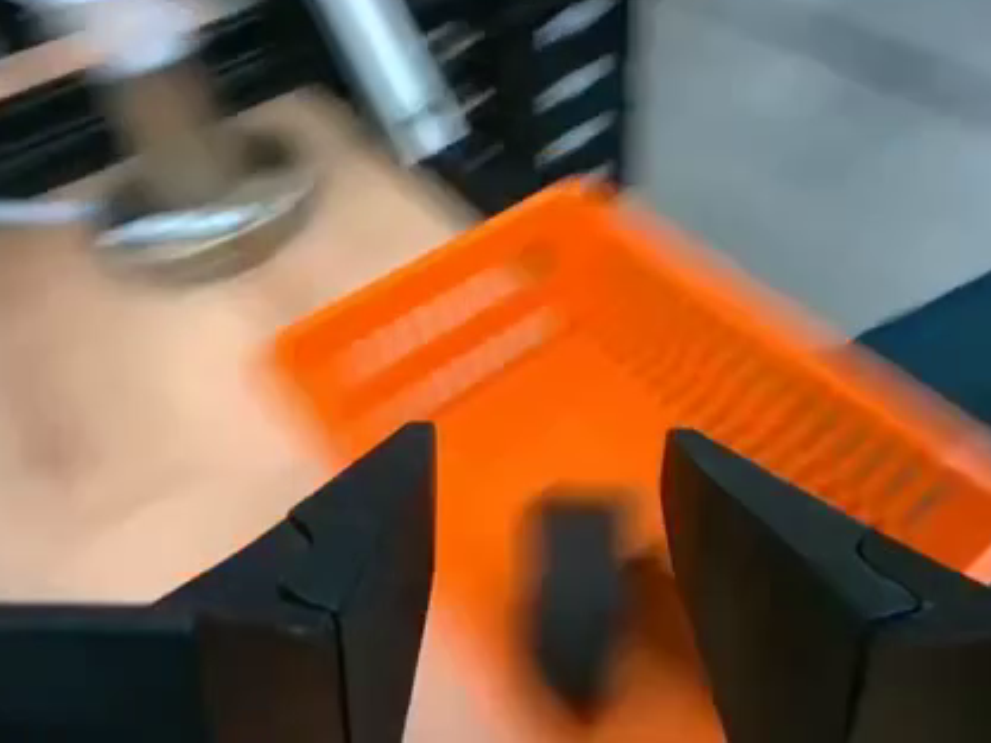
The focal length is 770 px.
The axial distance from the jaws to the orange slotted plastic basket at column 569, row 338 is 15.7 cm.
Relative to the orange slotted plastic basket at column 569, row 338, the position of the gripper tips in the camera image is lower.
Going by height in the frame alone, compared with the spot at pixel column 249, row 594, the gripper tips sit higher.
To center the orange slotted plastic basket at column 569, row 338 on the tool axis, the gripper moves 2.3 cm right and 4.3 cm down.
